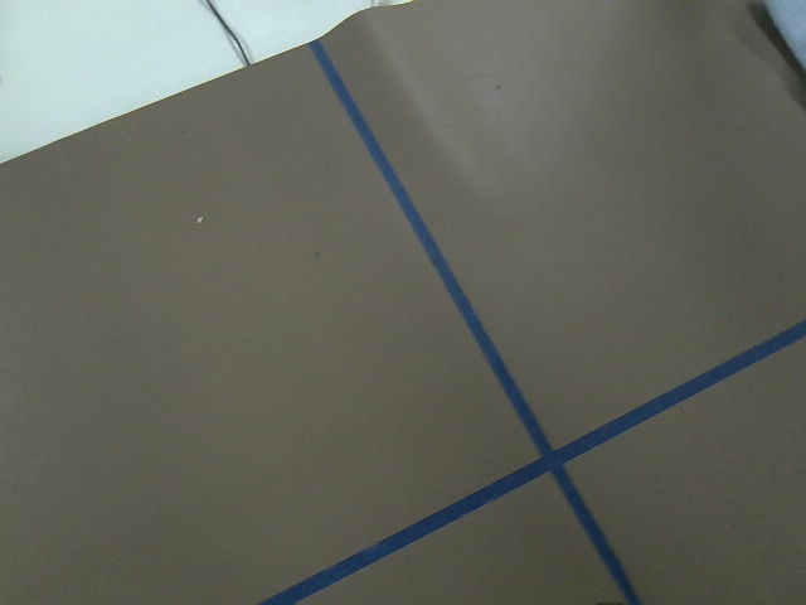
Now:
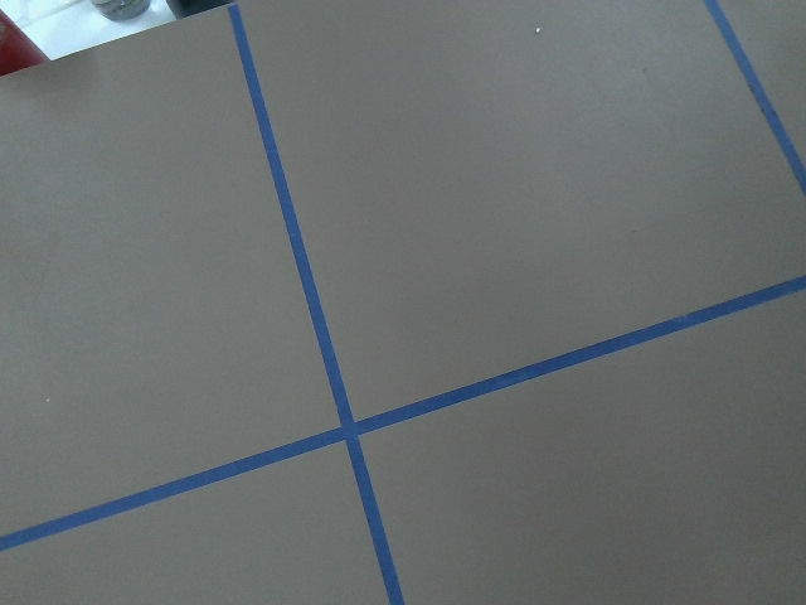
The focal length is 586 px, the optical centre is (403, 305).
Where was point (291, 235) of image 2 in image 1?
out of view
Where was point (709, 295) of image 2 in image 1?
[395, 518]
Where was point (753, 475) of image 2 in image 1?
out of view
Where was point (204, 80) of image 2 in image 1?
out of view
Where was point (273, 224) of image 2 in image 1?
out of view
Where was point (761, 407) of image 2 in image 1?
out of view
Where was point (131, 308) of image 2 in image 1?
out of view
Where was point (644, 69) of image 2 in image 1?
[322, 252]
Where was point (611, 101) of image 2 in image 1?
[286, 292]
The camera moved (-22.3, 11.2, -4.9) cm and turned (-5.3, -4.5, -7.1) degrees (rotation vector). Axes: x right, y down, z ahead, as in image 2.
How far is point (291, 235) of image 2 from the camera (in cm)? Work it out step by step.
Match in image 1: out of view, so can't triangulate
Depth ≈ 48.0 cm
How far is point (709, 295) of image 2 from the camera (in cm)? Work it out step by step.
Match in image 1: (395, 518)
Lens distortion: small
Without the rotation = (395, 518) rotated by (5.3, 4.5, 7.1) degrees = (418, 459)
Parallax in x = 418 - 709 = -291 px
Pixels from centre = 418 - 403 = 15 px
Depth = (focal length * move right - pixels from centre * move ahead) / parallax = (586 * (-22.3) - 15 * (-4.9)) / (-291) = (-13067.8 - (-73.5)) / (-291) = -12994.3 / (-291) = 44.7 cm
